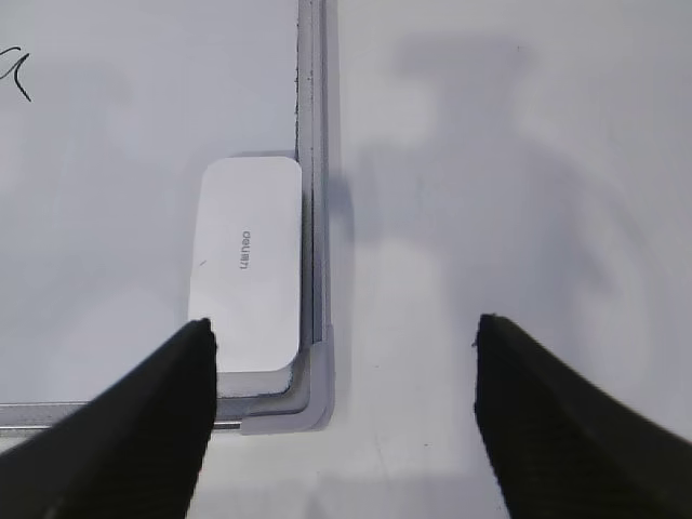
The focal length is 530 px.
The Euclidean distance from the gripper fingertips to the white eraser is 7.4 inches.
